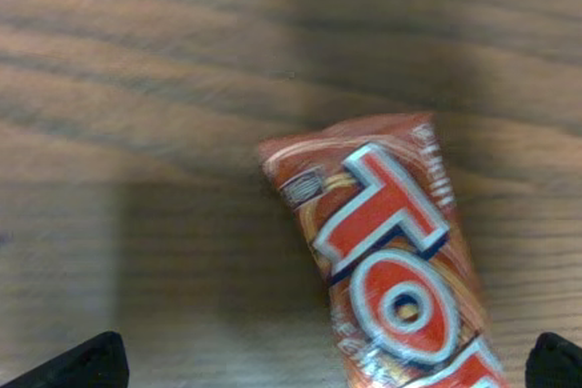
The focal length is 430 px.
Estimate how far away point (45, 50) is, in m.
0.124
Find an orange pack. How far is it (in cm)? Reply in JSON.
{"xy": [356, 175], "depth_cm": 11.6}
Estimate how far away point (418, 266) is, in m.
0.113
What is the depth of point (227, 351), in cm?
12.6
